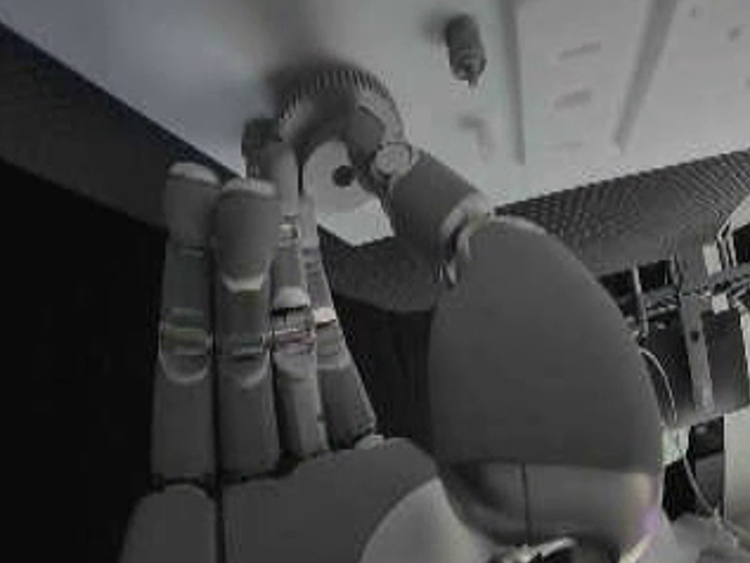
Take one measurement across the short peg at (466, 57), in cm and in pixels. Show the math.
Physical size ~ 2.3 cm
Opposite edges: (456, 15), (474, 86)
Size in the image = sqrt((474 - 456)**2 + (86 - 15)**2) = 73 px
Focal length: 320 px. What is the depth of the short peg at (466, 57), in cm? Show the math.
Distance from the camera = focal length * physical size / size in the image = 320 * 2.3 / 73 = 10.1 cm
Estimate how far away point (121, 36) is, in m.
0.084
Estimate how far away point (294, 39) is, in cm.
10.5
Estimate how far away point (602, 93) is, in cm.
12.7
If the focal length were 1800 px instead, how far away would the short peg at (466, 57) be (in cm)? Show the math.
Distance from the camera = focal length * physical size / size in the image = 1800 * 2.3 / 73 = 56.7 cm
